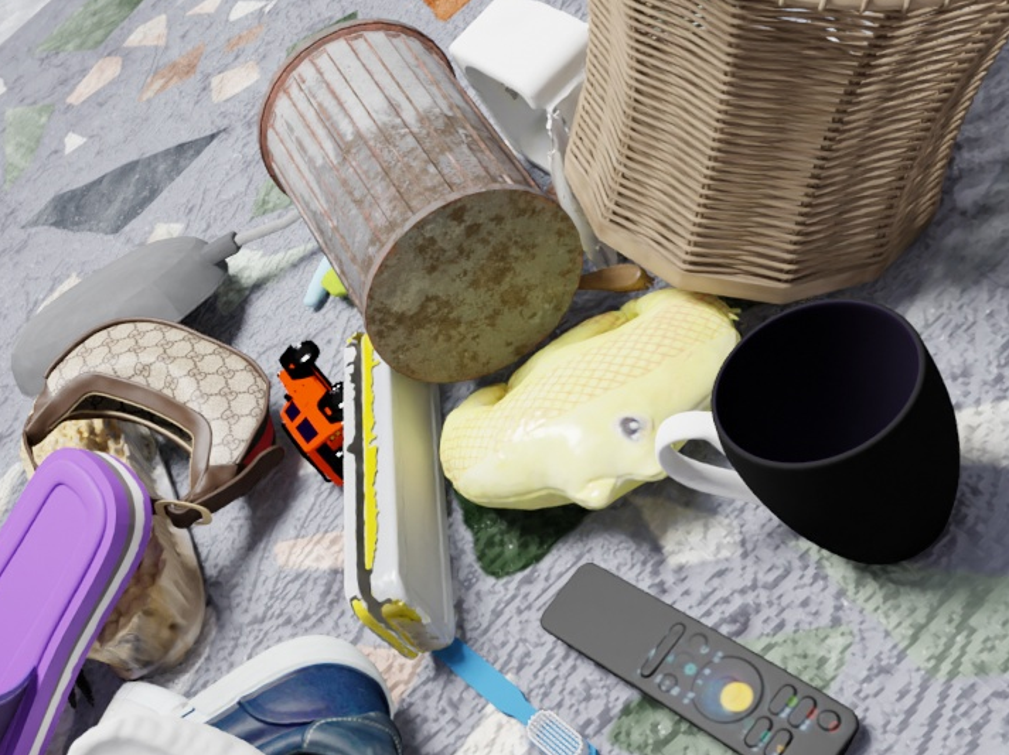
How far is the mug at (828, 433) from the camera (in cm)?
54.3
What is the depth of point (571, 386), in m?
0.627
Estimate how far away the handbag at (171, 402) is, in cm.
80.5
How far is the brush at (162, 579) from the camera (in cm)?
84.2
